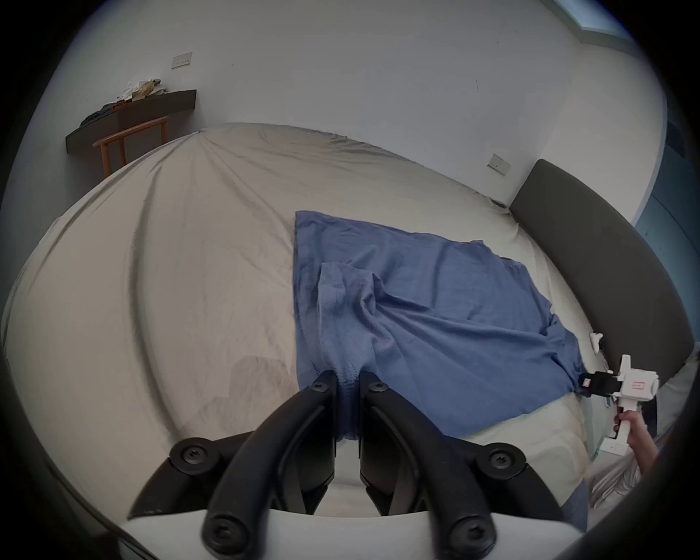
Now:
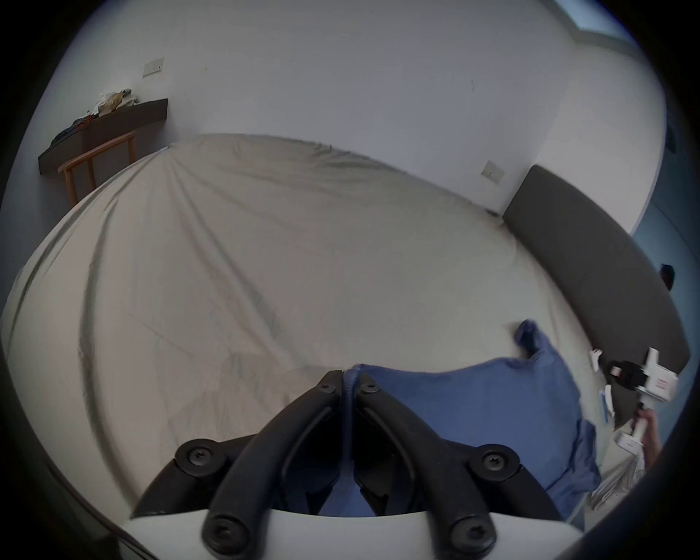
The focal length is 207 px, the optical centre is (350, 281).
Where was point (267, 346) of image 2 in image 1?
[288, 249]
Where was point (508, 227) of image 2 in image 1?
[514, 217]
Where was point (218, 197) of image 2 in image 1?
[252, 166]
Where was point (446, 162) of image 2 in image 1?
[453, 154]
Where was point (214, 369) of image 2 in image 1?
[247, 258]
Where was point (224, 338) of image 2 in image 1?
[257, 242]
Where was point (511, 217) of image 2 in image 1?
[517, 207]
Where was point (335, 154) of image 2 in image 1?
[350, 143]
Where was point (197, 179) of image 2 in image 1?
[231, 154]
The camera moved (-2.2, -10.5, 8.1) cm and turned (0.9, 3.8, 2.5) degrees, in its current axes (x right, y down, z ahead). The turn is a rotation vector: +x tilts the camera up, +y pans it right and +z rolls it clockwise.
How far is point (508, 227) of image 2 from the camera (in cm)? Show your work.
In image 1: (514, 217)
Lens distortion: too large to triangulate
Estimated depth ≈ 108.8 cm
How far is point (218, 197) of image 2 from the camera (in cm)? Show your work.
In image 1: (252, 166)
Lens distortion: too large to triangulate
Estimated depth ≈ 36.0 cm
